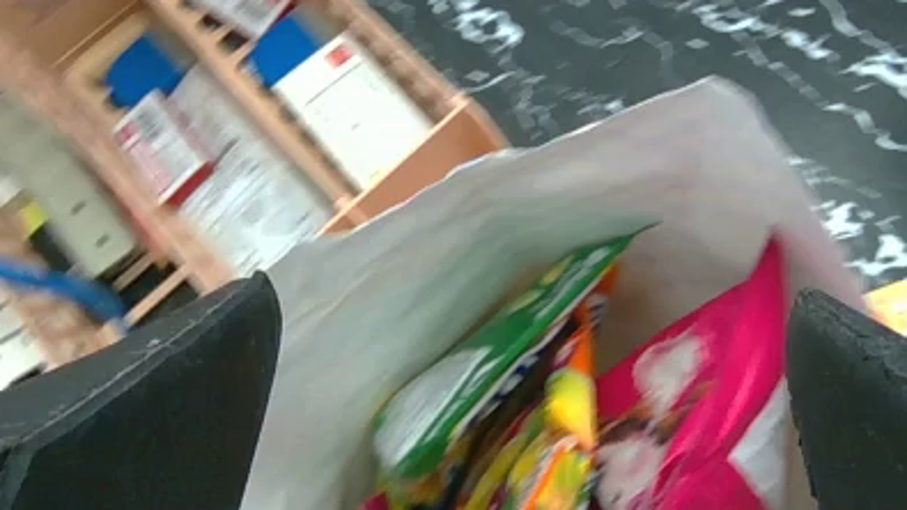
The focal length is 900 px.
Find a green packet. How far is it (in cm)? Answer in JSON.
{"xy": [423, 419], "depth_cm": 34.7}
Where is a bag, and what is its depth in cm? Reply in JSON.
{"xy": [382, 297], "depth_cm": 34.3}
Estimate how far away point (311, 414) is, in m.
0.37
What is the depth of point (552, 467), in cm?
31.0
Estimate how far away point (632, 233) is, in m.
0.38
